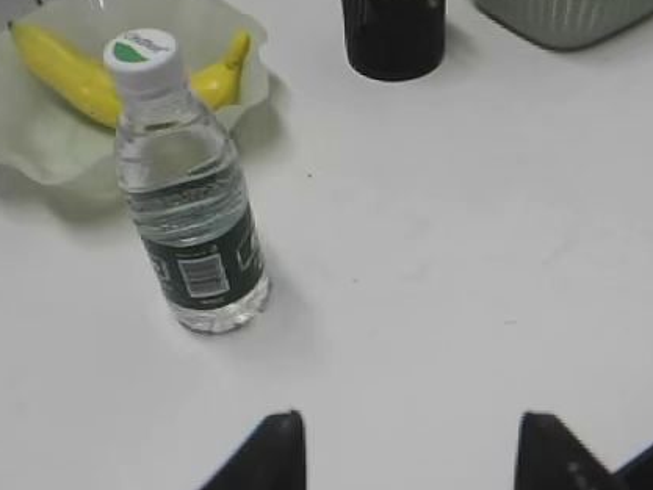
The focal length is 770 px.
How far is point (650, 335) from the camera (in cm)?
42.4
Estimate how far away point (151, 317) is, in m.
0.446
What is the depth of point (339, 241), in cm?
48.0
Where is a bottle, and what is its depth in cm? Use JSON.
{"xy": [180, 179], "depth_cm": 35.1}
